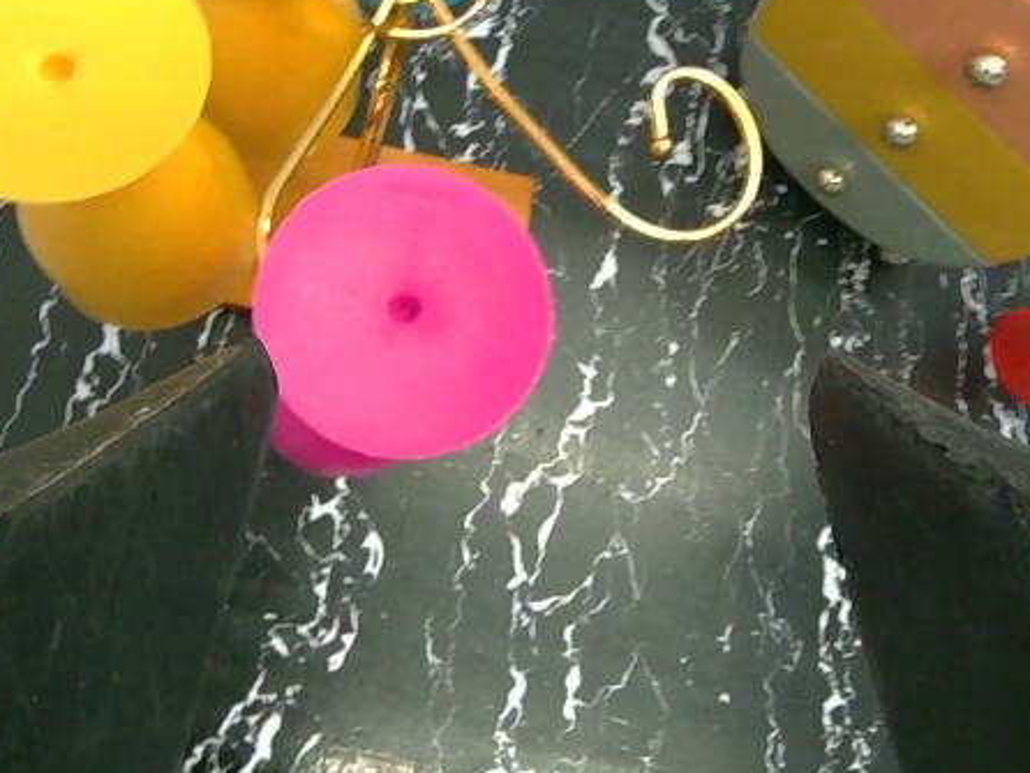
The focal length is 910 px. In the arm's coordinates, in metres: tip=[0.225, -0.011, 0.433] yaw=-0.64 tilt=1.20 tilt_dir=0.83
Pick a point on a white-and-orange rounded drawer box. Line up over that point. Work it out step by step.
White-and-orange rounded drawer box: pixel (968, 68)
Going straight down, the gripper lands at: (458, 427)
Gap right in the image ≈ 0.285 m
Gap up in the image ≈ 0.215 m
Image right, in the arm's axes = (cos(yaw), sin(yaw)) = (cos(-0.64), sin(-0.64)) = (0.802, -0.597)
Image up, in the arm's axes = (-sin(yaw), cos(yaw)) = (0.597, 0.802)
Move = gap right * image right + gap up * image up = 0.285 * (0.802, -0.597) + 0.215 * (0.597, 0.802) = (0.357, 0.002) m
New position = tip + move = (0.225, -0.011) + (0.357, 0.002) = (0.582, -0.009) m
Length of the move = sqrt(0.357^2 + 0.002^2) = 0.357 m
Already lined up (within 0.02 m)? 0.357 >= 0.02, so no
